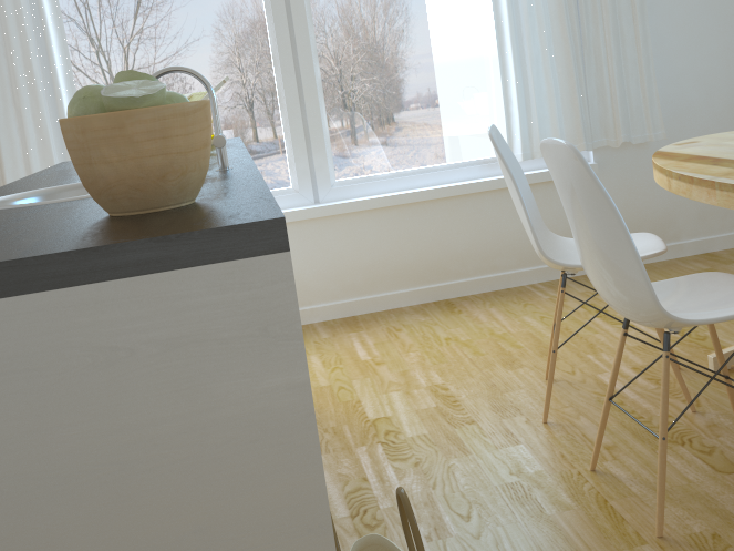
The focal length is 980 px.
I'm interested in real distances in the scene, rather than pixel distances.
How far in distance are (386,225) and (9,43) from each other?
1.82 meters

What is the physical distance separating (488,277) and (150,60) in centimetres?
188

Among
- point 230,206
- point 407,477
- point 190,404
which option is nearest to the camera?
point 190,404

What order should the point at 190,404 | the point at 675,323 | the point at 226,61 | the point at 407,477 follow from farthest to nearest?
the point at 226,61
the point at 407,477
the point at 675,323
the point at 190,404

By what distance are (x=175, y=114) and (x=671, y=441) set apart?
1.89 m

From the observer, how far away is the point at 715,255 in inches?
189

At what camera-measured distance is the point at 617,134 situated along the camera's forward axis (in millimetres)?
4604

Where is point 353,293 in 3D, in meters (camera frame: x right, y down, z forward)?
(-0.06, 0.08, 4.66)

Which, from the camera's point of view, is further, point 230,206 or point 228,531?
point 230,206

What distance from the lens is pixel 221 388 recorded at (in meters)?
1.13

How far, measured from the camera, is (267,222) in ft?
3.64

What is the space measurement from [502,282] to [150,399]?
12.3 ft

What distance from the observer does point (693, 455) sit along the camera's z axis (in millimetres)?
2589

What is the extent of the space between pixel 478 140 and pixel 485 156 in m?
0.09

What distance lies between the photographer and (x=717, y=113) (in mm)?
4776

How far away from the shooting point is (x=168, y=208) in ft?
4.46

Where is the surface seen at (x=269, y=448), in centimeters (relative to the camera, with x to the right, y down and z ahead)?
(-11, 20, 116)

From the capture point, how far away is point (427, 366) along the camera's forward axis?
3713mm

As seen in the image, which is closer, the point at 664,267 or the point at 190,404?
the point at 190,404

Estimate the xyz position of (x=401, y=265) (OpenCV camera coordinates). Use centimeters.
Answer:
(16, -5, 467)

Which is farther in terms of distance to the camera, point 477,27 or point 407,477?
point 477,27

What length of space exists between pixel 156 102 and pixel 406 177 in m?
3.40

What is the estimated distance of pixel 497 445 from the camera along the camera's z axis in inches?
113
